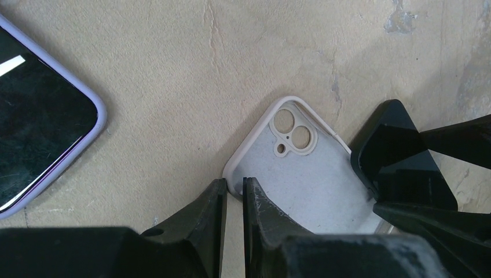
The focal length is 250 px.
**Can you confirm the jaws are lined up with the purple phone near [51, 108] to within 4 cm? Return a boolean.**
false

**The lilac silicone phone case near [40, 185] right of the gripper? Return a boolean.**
false

